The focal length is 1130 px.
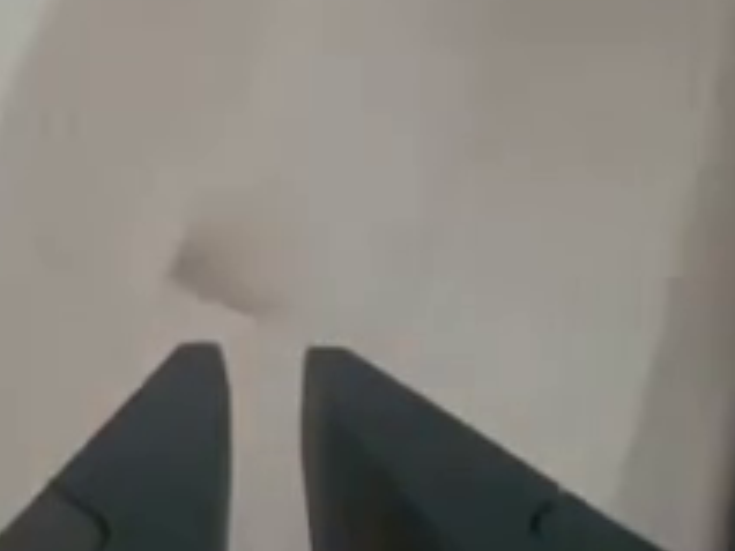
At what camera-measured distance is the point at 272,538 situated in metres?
0.210

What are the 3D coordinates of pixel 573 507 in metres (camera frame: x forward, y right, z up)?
(0.082, 0.014, -0.016)

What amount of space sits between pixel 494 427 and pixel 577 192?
55mm

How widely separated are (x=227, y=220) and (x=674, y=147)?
0.096m

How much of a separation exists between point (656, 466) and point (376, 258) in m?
0.066

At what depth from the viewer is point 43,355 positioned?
21.3 cm

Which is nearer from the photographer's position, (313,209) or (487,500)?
(487,500)

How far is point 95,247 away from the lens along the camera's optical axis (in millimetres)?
224

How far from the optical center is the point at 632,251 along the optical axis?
24.5 centimetres

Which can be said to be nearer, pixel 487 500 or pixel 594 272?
pixel 487 500

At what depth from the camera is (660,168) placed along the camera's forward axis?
9.95 inches

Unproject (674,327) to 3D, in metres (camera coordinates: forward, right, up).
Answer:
(0.240, 0.059, -0.010)

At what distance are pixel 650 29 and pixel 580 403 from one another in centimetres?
8.9

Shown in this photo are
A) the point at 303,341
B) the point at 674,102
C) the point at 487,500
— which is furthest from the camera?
the point at 674,102

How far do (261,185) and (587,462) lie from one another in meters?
0.083

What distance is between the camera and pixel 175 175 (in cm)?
23.3

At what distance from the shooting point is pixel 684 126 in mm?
257

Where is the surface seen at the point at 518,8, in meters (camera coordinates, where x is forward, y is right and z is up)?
(0.261, 0.032, 0.060)

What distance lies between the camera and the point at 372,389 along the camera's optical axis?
10.0cm

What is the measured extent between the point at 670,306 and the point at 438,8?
80mm

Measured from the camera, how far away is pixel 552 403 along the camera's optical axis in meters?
0.230

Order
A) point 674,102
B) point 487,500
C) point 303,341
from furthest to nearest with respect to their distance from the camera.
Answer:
point 674,102 → point 303,341 → point 487,500
